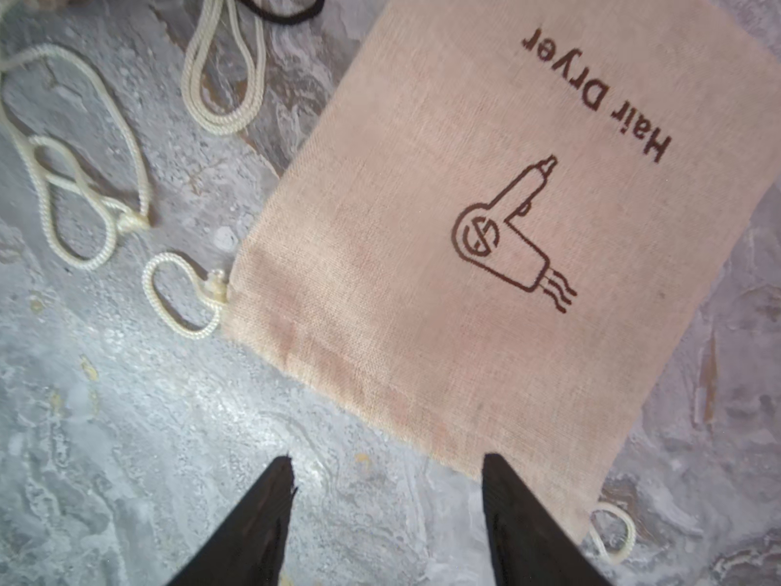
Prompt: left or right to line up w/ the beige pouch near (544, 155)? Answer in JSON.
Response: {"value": "right"}

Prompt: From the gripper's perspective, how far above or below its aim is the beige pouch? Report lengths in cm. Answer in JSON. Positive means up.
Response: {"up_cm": 7.0}

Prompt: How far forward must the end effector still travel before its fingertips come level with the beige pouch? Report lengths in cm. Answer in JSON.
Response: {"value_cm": 10.8}

